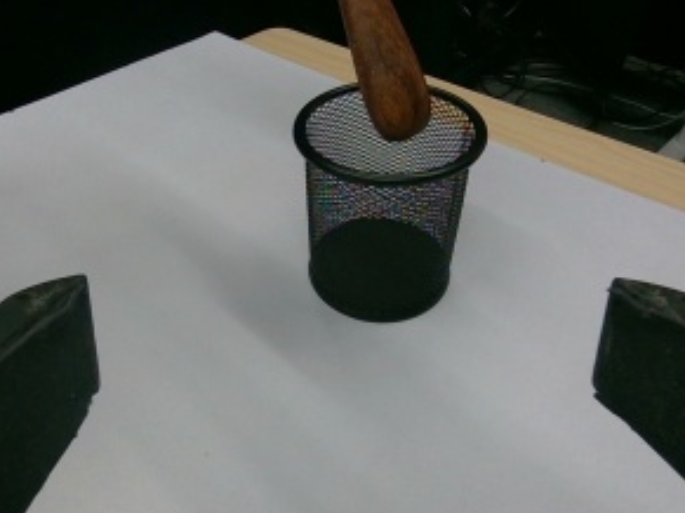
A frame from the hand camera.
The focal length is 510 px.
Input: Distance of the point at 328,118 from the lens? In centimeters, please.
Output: Approx. 26.1 centimeters.
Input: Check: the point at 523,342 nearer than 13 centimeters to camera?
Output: No.
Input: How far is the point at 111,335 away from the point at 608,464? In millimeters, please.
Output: Approx. 251 millimeters.
